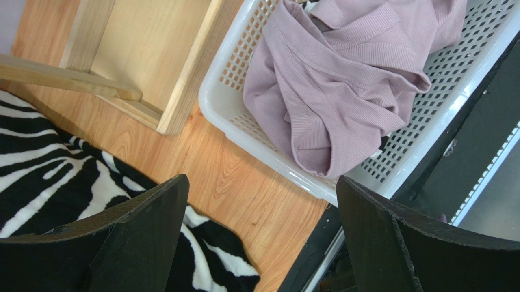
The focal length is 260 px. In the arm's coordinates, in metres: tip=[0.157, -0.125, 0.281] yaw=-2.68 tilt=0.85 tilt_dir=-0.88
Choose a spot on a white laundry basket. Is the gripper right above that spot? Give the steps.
White laundry basket: at (457, 67)
Where the gripper would land: (297, 159)
Error right in the image ≈ 0.172 m
Error up in the image ≈ 0.106 m
Image right, in the arm's axes = (cos(yaw), sin(yaw)) = (cos(-2.68), sin(-2.68)) = (-0.895, -0.445)
Image up, in the arm's axes = (-sin(yaw), cos(yaw)) = (0.445, -0.895)
Move = error right × image right + error up × image up = 0.172 × (-0.895, -0.445) + 0.106 × (0.445, -0.895) = (-0.107, -0.171) m
New position = tip + move = (0.157, -0.125) + (-0.107, -0.171) = (0.050, -0.296) m
Distance to move = √((-0.107)² + (-0.171)²) = 0.202 m
Lined up (within 0.02 m)? 0.202 ≥ 0.02, so no
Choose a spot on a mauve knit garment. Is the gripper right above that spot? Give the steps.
Mauve knit garment: at (336, 79)
Where the gripper would land: (297, 159)
Error right in the image ≈ 0.039 m
Error up in the image ≈ 0.088 m
Image right, in the arm's axes = (cos(yaw), sin(yaw)) = (cos(-2.68), sin(-2.68)) = (-0.895, -0.445)
Image up, in the arm's axes = (-sin(yaw), cos(yaw)) = (0.445, -0.895)
Move = error right × image right + error up × image up = 0.039 × (-0.895, -0.445) + 0.088 × (0.445, -0.895) = (0.004, -0.096) m
New position = tip + move = (0.157, -0.125) + (0.004, -0.096) = (0.161, -0.221) m
Distance to move = √(0.004² + (-0.096)²) = 0.096 m
Lined up (within 0.02 m)? 0.096 ≥ 0.02, so no
